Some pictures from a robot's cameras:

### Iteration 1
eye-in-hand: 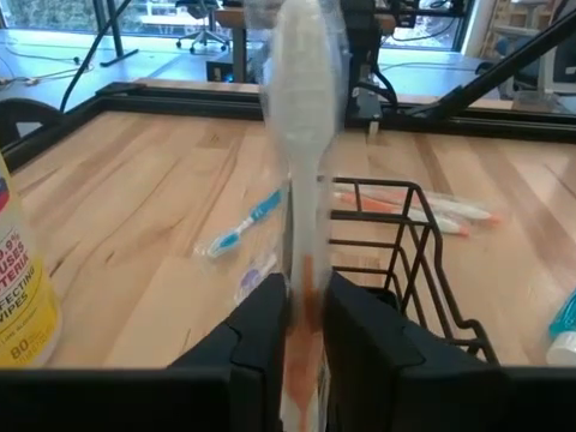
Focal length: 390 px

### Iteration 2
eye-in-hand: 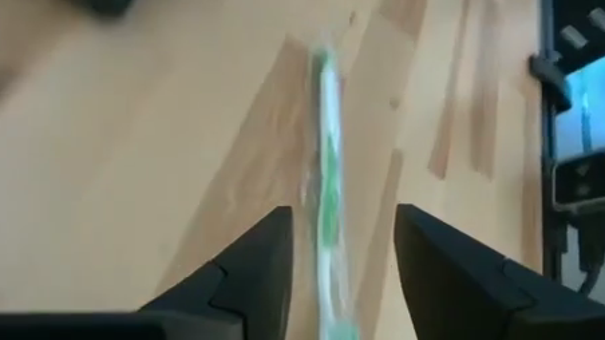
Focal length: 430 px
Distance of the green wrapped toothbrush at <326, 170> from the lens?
As far as I can tell, the green wrapped toothbrush at <326, 170> is 9.4 inches from the camera.
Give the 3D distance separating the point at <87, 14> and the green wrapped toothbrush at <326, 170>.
The 3D distance between the point at <87, 14> and the green wrapped toothbrush at <326, 170> comes to 5.6 inches.
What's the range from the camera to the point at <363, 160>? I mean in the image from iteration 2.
The camera depth at the point at <363, 160> is 10.1 inches.
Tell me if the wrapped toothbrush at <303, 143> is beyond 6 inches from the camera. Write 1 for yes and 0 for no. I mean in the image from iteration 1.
0
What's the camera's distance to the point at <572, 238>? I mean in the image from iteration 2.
The z-distance from the camera to the point at <572, 238> is 12.1 inches.
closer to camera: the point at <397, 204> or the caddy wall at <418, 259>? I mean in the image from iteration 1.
Weighing the point at <397, 204> against the caddy wall at <418, 259> for camera distance, the nearer is the caddy wall at <418, 259>.
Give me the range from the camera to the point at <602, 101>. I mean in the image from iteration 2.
The range from the camera to the point at <602, 101> is 100.4 inches.
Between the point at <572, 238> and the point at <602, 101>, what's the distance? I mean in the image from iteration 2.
The point at <572, 238> and the point at <602, 101> sit about 110.4 inches from each other.
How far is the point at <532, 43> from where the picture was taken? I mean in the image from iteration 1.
From where the picture was taken, the point at <532, 43> is about 19.5 inches away.
